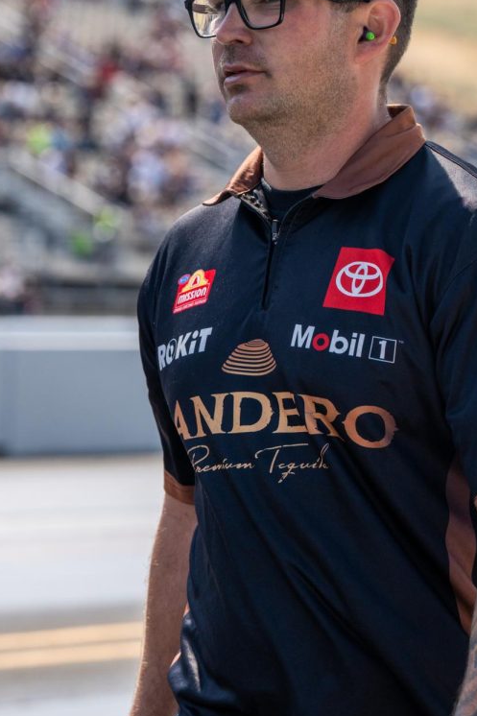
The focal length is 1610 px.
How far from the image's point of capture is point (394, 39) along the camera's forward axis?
2.68 m

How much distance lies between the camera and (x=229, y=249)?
108 inches

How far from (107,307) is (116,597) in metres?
13.3

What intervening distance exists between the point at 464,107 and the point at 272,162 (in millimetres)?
55780

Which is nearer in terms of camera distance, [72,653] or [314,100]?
[314,100]

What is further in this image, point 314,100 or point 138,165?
point 138,165

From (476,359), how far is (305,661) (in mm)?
541

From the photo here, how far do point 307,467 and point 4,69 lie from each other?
25.0 metres

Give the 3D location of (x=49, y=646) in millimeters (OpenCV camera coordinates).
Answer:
(-899, 1371, 7730)

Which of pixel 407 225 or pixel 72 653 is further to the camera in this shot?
pixel 72 653

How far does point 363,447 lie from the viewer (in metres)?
2.41

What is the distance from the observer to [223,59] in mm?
2687

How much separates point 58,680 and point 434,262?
513 centimetres

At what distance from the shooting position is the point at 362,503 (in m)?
2.43

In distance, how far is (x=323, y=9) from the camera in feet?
8.59

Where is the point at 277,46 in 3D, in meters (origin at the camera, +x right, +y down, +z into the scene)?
(0.06, -0.51, 2.62)

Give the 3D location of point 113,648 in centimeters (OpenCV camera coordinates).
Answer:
(-59, 138, 770)

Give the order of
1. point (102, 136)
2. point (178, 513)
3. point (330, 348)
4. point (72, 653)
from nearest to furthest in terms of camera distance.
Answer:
point (330, 348)
point (178, 513)
point (72, 653)
point (102, 136)

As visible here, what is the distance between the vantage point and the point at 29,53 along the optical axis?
2779 centimetres

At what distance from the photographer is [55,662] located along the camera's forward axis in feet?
24.4

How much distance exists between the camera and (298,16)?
262cm

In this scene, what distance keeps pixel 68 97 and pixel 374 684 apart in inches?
998

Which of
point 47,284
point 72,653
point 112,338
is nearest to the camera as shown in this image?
point 72,653
